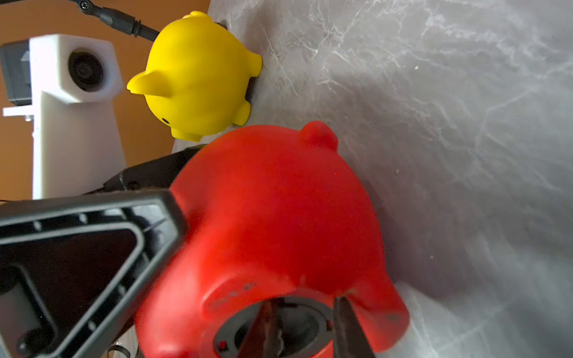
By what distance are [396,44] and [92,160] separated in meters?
0.183

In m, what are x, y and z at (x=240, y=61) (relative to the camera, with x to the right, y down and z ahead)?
(-0.046, -0.113, 0.289)

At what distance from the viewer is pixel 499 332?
102 mm

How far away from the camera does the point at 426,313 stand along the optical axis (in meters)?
0.125

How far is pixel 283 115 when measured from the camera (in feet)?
0.821

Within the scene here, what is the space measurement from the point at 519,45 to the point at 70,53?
20.8 cm

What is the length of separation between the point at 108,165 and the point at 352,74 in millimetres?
159

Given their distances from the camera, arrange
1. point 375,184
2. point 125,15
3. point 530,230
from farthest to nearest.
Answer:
point 125,15 → point 375,184 → point 530,230

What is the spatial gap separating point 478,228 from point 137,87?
0.269 metres

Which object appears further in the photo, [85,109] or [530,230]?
[85,109]

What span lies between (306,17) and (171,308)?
0.233 metres

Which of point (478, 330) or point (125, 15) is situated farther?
point (125, 15)

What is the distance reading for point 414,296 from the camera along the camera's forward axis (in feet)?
0.428

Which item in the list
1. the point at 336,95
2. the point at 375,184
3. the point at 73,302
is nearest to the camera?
the point at 73,302

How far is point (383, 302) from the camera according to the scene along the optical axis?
0.101 m

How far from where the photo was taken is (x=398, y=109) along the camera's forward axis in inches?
5.93

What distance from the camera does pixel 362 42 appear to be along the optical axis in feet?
0.595

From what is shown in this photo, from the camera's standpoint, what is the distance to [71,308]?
0.117m

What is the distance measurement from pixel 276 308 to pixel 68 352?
0.241ft

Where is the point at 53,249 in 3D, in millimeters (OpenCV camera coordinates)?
(-88, 24, 119)

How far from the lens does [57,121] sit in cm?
15.3

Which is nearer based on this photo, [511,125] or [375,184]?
[511,125]

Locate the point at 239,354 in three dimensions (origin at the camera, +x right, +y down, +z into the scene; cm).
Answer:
(-1.1, 3.9, 7.6)
